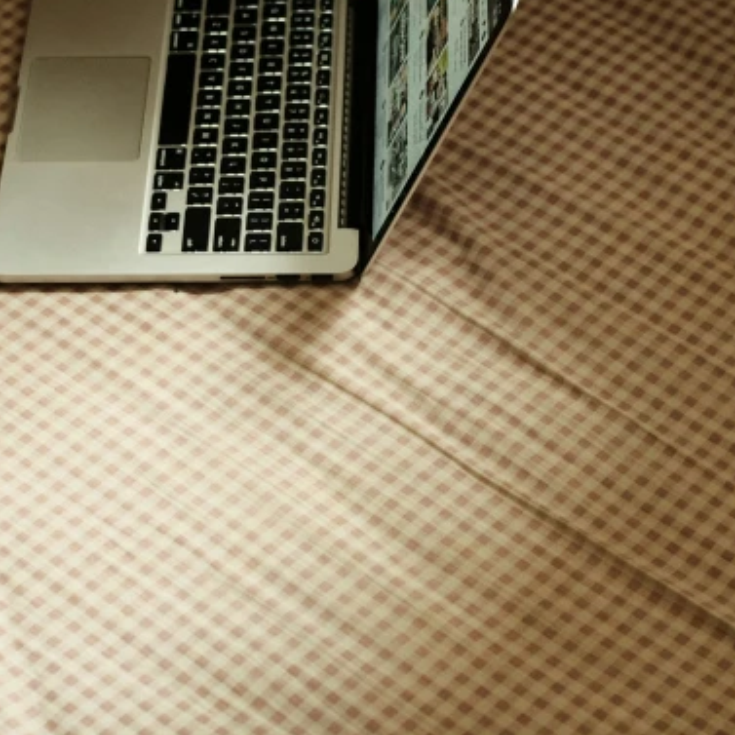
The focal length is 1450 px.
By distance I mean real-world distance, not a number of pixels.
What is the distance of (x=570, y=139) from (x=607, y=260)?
12cm

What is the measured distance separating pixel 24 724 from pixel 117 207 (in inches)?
15.1

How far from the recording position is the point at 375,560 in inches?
37.4

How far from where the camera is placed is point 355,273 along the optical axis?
106 cm

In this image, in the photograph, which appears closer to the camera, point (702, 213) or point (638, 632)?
point (638, 632)

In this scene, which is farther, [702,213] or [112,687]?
[702,213]

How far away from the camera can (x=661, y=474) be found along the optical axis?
983mm

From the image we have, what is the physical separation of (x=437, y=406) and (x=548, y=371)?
0.28 ft

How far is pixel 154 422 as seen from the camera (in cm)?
100

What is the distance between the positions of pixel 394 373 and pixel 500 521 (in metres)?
0.13

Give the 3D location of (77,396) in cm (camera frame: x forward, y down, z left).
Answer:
(102, 2, 20)

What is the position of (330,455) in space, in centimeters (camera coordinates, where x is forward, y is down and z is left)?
(99, 6, 3)

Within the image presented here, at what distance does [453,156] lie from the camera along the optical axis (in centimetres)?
114

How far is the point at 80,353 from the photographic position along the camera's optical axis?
3.39 feet

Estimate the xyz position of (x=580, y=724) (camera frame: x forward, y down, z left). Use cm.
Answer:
(89, 22, -13)

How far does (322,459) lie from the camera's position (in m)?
0.99

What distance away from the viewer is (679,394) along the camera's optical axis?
1016 millimetres

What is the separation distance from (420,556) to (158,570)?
170 mm

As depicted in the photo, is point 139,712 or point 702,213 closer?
point 139,712

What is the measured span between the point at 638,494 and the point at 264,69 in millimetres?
447

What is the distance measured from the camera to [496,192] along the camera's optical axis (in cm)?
112
